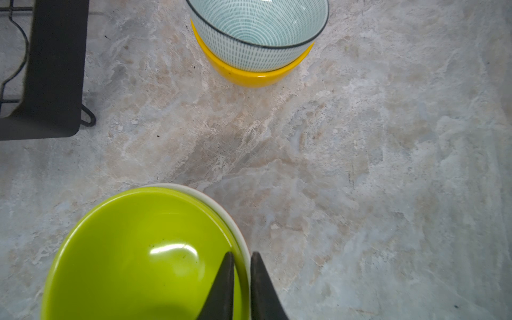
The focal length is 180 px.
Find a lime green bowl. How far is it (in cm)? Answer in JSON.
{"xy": [136, 266], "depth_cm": 13.0}
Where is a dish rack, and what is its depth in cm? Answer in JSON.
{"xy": [47, 115], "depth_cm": 14.5}
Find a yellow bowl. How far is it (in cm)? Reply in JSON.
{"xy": [249, 79], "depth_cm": 15.7}
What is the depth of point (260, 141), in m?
0.205
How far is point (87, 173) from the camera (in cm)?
18.9
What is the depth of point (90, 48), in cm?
20.6
